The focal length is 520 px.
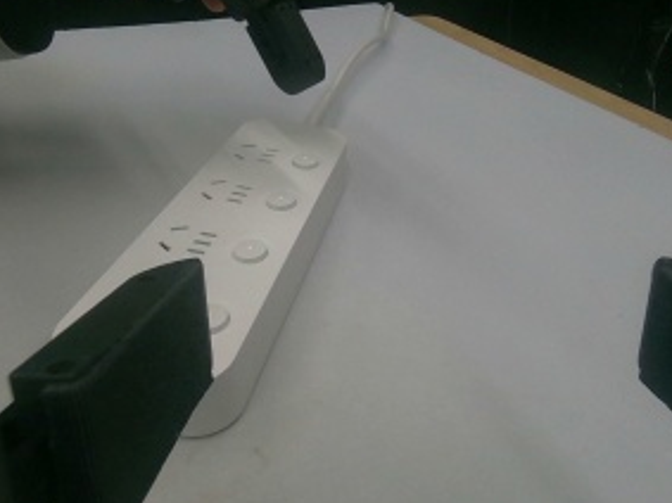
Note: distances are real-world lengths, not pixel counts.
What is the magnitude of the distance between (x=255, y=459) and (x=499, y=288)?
151mm

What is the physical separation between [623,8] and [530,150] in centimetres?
172.1

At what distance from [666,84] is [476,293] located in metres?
1.82

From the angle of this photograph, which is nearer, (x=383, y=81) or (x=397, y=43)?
(x=383, y=81)

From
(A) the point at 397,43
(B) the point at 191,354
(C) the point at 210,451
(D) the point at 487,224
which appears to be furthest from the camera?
(A) the point at 397,43

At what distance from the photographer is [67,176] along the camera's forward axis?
0.33m

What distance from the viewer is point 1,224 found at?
28.5 cm

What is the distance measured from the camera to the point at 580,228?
1.030ft

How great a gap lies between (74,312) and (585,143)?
385 millimetres

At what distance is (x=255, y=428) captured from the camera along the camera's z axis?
19.8cm

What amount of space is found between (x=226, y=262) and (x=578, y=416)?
161 mm

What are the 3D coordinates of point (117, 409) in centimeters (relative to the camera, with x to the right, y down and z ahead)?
(-2.7, 1.9, 6.5)

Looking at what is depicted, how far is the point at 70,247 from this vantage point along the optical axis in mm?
273

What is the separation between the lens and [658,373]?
0.09 metres

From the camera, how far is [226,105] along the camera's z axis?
41.7cm

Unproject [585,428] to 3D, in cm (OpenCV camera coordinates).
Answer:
(10.2, 7.2, 20.4)

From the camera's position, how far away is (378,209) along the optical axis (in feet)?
1.04

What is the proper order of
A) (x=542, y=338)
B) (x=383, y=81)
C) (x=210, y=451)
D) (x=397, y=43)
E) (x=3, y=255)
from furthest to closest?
1. (x=397, y=43)
2. (x=383, y=81)
3. (x=3, y=255)
4. (x=542, y=338)
5. (x=210, y=451)

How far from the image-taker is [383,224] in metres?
0.30

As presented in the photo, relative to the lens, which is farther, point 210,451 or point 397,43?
point 397,43

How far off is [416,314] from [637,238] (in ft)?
0.55

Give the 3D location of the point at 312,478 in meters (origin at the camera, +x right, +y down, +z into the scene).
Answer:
(-0.008, 0.080, 0.184)

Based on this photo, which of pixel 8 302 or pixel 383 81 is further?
pixel 383 81
